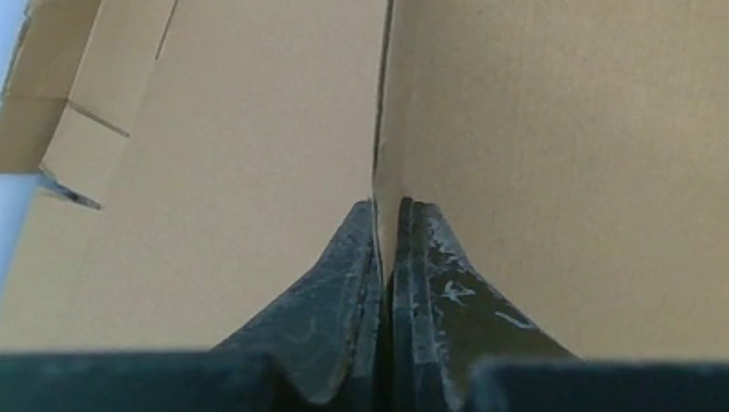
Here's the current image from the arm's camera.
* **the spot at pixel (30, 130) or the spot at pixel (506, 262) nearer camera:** the spot at pixel (506, 262)
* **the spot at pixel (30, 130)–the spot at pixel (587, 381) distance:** 24.6 inches
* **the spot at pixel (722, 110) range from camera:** 10.9 inches
